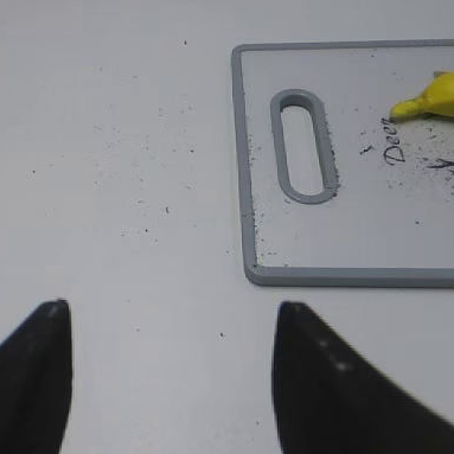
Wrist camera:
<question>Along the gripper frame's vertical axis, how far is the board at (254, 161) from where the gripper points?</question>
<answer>down: 56 millimetres</answer>
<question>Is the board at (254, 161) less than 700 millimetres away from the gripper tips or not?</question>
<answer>yes</answer>
